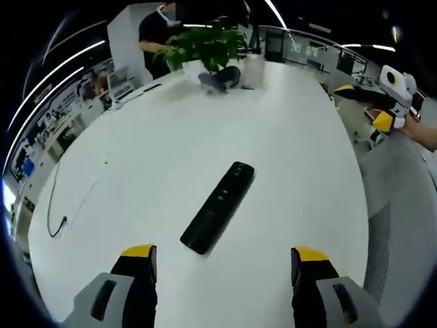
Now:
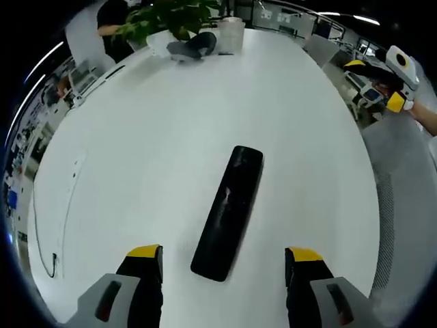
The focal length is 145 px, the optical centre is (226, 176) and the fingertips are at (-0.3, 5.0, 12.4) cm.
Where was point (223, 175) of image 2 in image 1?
[223, 180]
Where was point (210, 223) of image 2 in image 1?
[203, 211]
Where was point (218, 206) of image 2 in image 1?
[213, 201]
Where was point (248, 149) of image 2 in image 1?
[243, 164]
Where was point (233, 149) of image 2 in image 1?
[233, 163]
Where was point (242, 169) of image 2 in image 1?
[237, 178]
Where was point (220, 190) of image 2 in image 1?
[215, 190]
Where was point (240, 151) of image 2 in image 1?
[238, 165]
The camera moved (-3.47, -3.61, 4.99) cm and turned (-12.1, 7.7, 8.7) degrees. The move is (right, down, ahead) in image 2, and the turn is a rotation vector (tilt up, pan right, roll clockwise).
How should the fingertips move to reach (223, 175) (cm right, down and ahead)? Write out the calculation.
Match in image 1: (223, 180)
Lens distortion: small
Corrected for the turn = (223, 180) rotated by (12.1, -7.7, -8.7) degrees = (201, 151)
Disparity in y = 151 - 175 = -24 px
Pixels from centre = 151 - 176 = -25 px
Depth = (focal length · move down - pixels from centre · move ahead) / disparity = (145 · (-3.61) - (-25) · 4.99) / (-24) = (-523.45 - (-124.75)) / (-24) = -398.7 / (-24) = 16.6 cm
Right of the camera = (x - centre x) · depth / focal length = (223 - 226) · 16.6 / 145 = -0.3 cm
Down from the camera = (y - centre y) · depth / focal length = (175 - 176) · 16.6 / 145 = -0.1 cm
From the fingertips = (right, down, depth) - fingertips = (-0.3, -0.1, 16.6) - (-0.3, 5.0, 12.4) = (0.0, -5.1, 4.2) cm
If I closed now, would that point be between the fingertips? no
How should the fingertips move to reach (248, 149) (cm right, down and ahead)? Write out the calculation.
Match in image 1: (243, 164)
Lens distortion: small
Corrected for the turn = (243, 164) rotated by (12.1, -7.7, -8.7) degrees = (219, 131)
Disparity in x = 219 - 248 = -29 px
Pixels from centre = 219 - 226 = -7 px
Depth = (focal length · move right - pixels from centre · move ahead) / disparity = (145 · (-3.47) - (-7) · 4.99) / (-29) = (-503.15 - (-34.93)) / (-29) = -468.22 / (-29) = 16.1 cm
Right of the camera = (x - centre x) · depth / focal length = (248 - 226) · 16.1 / 145 = 2.4 cm
Down from the camera = (y - centre y) · depth / focal length = (149 - 176) · 16.1 / 145 = -3.0 cm
From the fingertips = (right, down, depth) - fingertips = (2.4, -3.0, 16.1) - (-0.3, 5.0, 12.4) = (2.7, -8.0, 3.7) cm
If I closed now, would that point be between the fingertips? no
